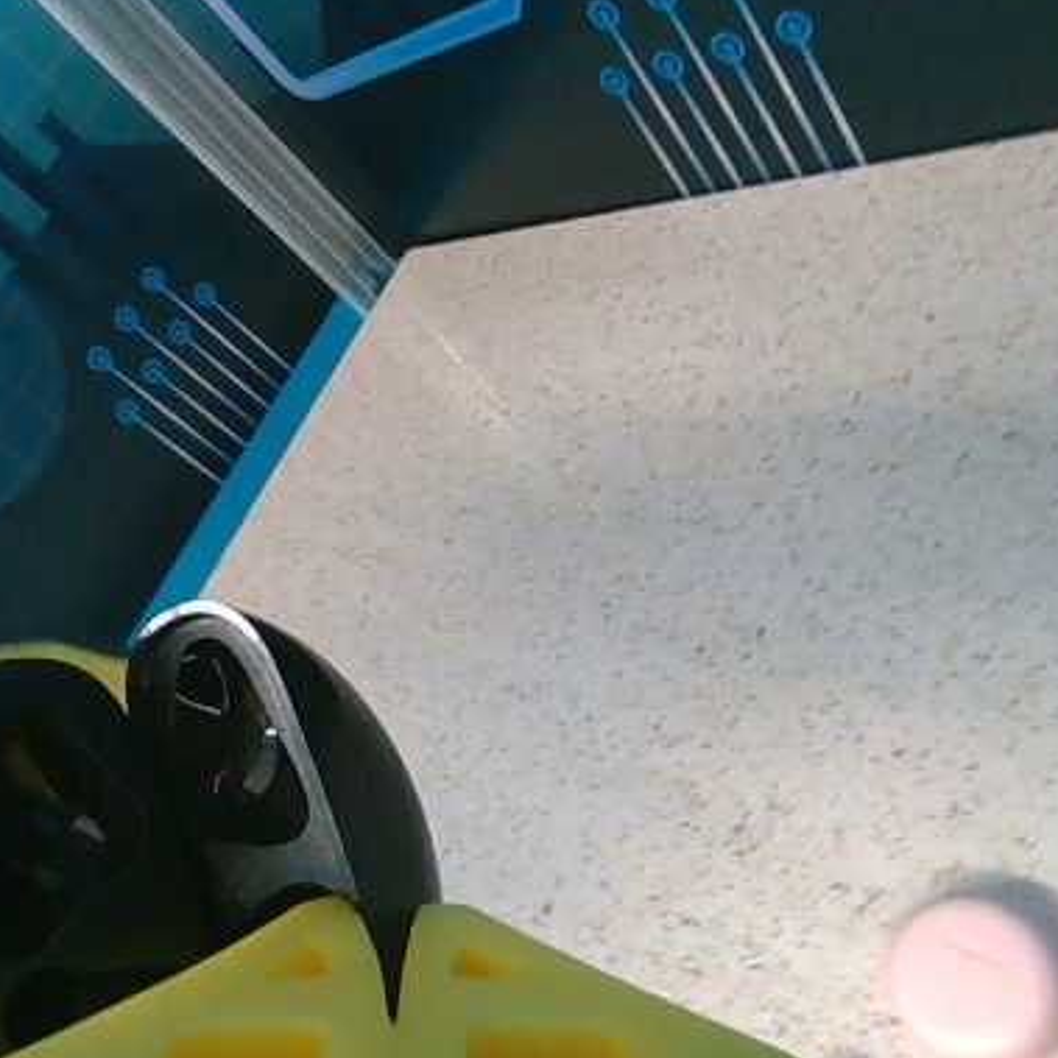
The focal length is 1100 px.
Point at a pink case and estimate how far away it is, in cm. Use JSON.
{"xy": [981, 978], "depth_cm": 30.9}
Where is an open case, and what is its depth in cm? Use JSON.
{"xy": [154, 802], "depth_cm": 9.7}
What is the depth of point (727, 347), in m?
0.55
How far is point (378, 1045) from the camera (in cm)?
6.7
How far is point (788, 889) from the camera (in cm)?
38.1
